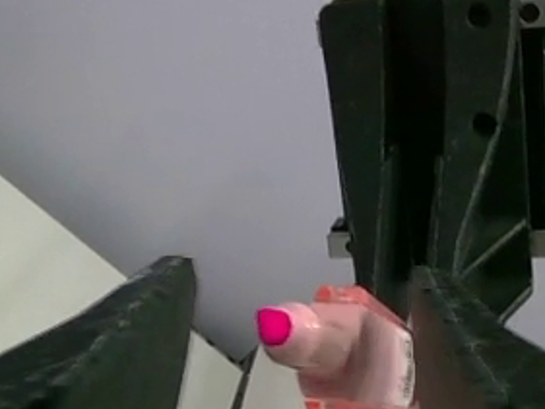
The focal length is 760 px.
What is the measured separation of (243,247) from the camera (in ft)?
2.620

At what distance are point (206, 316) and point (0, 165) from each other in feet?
0.872

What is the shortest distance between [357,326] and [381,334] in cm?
1.3

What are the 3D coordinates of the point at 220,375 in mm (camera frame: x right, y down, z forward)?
(-52, 173, 781)

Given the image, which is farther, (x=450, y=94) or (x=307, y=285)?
(x=307, y=285)

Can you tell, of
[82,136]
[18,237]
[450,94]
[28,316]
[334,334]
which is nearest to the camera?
[334,334]

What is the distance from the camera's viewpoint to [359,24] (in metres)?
0.233

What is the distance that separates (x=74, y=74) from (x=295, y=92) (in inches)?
8.46

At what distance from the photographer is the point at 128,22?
71.5 centimetres

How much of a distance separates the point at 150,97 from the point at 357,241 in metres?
0.557

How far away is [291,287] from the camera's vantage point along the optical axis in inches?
31.91

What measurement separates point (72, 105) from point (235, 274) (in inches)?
9.37

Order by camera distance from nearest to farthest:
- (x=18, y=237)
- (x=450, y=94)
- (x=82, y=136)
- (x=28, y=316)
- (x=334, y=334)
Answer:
(x=334, y=334)
(x=450, y=94)
(x=28, y=316)
(x=18, y=237)
(x=82, y=136)

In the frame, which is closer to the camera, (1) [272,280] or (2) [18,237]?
(2) [18,237]

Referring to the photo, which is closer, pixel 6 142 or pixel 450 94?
pixel 450 94

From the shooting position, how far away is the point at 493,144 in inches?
8.47

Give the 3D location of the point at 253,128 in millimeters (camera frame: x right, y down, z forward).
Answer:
(-18, -73, 740)

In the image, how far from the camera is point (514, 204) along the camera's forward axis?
24.1 cm

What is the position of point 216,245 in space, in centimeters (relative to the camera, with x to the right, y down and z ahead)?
(-5.7, 4.2, 80.3)

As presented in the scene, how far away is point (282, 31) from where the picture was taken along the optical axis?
0.694 meters

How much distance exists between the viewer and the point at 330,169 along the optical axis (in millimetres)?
746

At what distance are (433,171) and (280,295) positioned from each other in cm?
58.8

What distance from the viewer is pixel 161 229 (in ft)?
2.639
